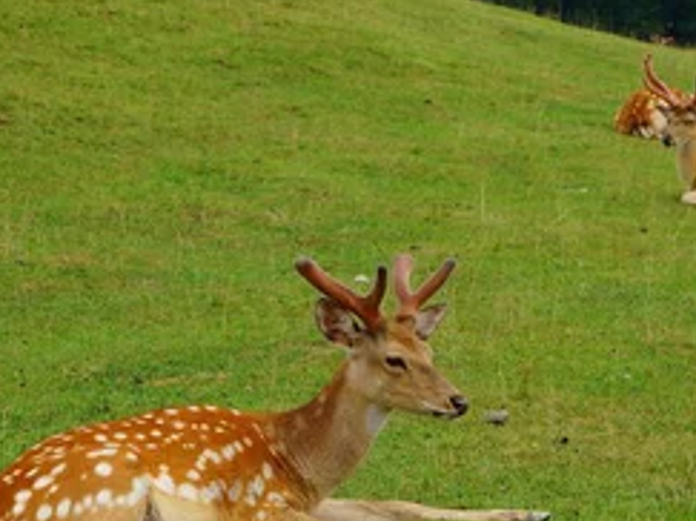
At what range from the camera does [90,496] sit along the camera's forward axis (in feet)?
18.4

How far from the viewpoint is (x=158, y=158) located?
657 inches

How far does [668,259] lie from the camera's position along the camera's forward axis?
42.5 ft

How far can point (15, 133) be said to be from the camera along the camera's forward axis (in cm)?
1694

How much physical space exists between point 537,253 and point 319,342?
11.6 feet

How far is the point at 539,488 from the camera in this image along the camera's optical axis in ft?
23.6

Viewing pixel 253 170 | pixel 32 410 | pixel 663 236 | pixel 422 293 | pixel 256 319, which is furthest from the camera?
pixel 253 170

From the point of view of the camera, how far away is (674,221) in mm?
14745

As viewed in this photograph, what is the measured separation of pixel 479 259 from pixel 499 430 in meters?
4.93

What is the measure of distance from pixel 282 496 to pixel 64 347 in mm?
4162

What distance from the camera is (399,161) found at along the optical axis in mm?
17293

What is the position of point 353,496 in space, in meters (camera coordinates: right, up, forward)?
(0.03, -1.07, 7.12)

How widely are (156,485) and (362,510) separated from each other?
3.49 ft

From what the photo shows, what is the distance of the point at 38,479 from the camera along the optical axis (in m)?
5.66

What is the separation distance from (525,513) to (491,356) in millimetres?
3219

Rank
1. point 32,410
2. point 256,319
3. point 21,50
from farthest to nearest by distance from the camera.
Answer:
point 21,50 > point 256,319 > point 32,410

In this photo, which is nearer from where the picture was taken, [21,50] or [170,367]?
[170,367]

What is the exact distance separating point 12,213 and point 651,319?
20.6 feet

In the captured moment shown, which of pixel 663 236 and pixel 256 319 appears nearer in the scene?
pixel 256 319

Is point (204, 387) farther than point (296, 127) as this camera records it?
No

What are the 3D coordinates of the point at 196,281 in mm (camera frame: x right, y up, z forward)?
(-1175, -166, 12172)

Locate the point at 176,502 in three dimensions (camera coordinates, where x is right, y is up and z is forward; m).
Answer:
(-0.64, -0.90, 5.84)

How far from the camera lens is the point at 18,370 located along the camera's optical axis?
31.5ft
